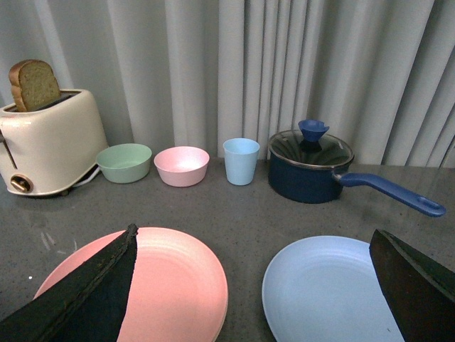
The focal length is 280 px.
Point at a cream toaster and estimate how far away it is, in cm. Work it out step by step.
Position in the image: (51, 145)
Opposite edges: (39, 109), (64, 192)
Size in pixels = sqrt((64 - 39)**2 + (192 - 109)**2) = 87 px
True size ~ 15.9 cm
Depth = focal length * true size / size in pixels = 280 * 15.9 / 87 = 51.2 cm
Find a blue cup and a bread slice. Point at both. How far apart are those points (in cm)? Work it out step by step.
Blue cup: at (239, 163), depth ~ 56.5 cm
Bread slice: at (35, 88), depth ~ 52.8 cm
Offset across the image ~ 40.9 cm
Depth offset = 56.5 - 52.8 = 3.7 cm
Distance = sqrt(offset across the image**2 + depth offset**2) = sqrt(40.9**2 + 3.7**2) = 41.1 cm
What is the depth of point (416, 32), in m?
0.522
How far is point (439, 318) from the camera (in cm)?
7.2
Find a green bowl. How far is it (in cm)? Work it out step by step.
Position in the image: (130, 167)
Opposite edges: (97, 163), (150, 163)
Size in pixels = 150 - 97 = 53 px
True size ~ 10.8 cm
Depth = focal length * true size / size in pixels = 280 * 10.8 / 53 = 57.1 cm
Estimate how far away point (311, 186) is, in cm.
52.5
